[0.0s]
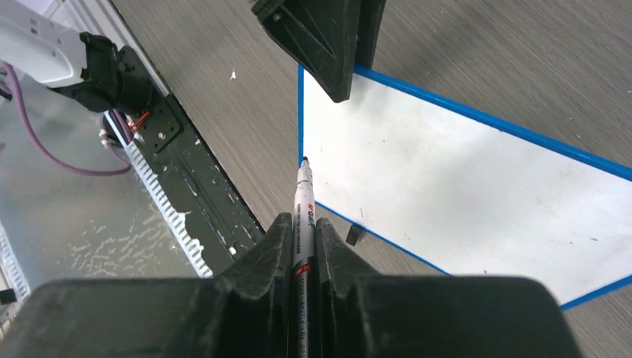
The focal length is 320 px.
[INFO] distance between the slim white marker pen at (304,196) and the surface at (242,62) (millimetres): 402
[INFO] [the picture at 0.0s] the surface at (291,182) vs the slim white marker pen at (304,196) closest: slim white marker pen at (304,196)
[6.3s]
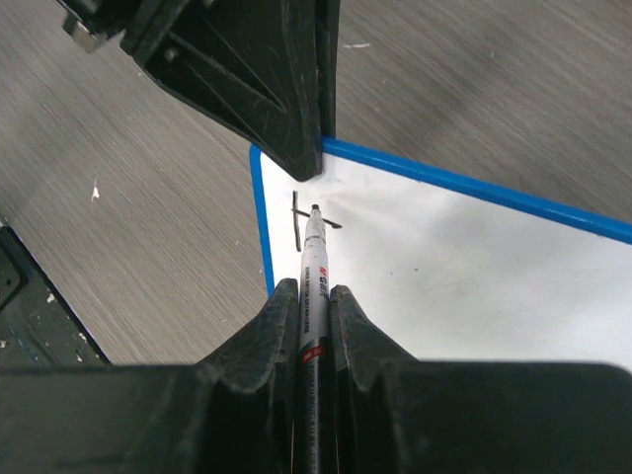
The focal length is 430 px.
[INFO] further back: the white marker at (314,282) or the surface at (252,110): surface at (252,110)
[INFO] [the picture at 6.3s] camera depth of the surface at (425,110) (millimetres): 353
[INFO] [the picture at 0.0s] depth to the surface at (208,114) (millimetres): 506
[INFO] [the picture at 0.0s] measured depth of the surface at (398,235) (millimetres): 373
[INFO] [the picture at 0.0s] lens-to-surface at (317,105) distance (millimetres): 294
